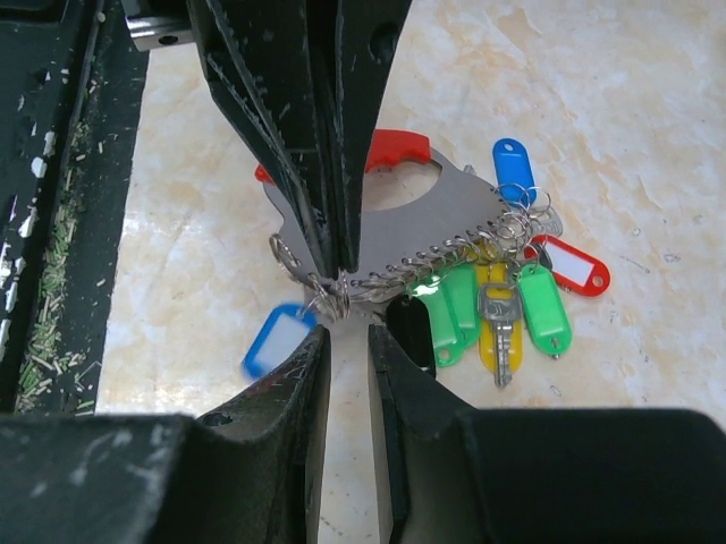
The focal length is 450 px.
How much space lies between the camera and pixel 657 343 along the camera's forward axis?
0.24 meters

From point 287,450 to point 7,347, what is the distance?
0.666ft

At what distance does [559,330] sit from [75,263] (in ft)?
0.84

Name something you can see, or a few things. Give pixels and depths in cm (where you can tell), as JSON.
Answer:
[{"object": "blue tag", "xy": [273, 343], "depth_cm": 20.5}, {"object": "red tag", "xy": [573, 273], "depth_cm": 24.5}, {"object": "metal key", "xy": [499, 319], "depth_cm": 22.8}, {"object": "keyring", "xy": [442, 221]}]

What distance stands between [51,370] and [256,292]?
0.10 m

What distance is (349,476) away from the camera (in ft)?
0.65

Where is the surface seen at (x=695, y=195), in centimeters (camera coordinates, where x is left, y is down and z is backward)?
(-21.4, -5.2, -28.2)

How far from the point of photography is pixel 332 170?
12.6 cm

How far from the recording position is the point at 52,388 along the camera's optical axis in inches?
8.28

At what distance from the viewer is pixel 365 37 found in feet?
0.33

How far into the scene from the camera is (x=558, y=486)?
31 mm

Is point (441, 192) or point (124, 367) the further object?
point (441, 192)

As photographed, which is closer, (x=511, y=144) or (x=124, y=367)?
(x=124, y=367)

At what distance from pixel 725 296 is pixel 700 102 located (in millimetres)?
147

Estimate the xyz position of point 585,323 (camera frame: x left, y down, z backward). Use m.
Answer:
(-0.121, 0.026, -0.241)

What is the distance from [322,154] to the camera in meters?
0.12

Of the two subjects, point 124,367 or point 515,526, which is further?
point 124,367

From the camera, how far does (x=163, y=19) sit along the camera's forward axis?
13.3cm
